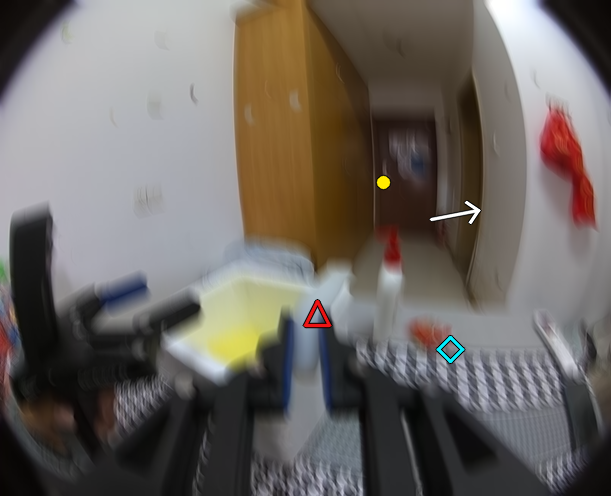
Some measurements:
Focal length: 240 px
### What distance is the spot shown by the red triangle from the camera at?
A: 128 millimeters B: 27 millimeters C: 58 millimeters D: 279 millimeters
A

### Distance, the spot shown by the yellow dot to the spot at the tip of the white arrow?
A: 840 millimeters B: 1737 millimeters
B

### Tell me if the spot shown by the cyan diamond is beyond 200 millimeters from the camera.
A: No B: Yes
B

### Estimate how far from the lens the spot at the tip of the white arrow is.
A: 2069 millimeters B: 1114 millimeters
A

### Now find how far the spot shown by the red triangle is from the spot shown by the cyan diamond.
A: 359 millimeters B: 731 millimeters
A

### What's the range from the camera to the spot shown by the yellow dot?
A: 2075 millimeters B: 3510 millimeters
B

